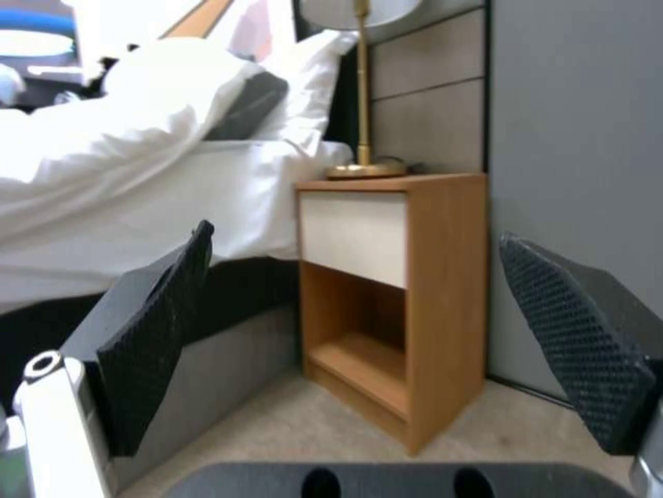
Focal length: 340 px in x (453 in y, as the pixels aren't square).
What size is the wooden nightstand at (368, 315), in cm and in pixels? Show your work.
Actual size ~ 48.5 cm
Opposite edges: (301, 318), (485, 312)
Size in pixels = sqrt((485 - 301)**2 + (318 - 312)**2) = 184 px
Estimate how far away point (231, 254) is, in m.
0.746
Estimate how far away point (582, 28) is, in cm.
67.5
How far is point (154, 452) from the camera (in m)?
0.691
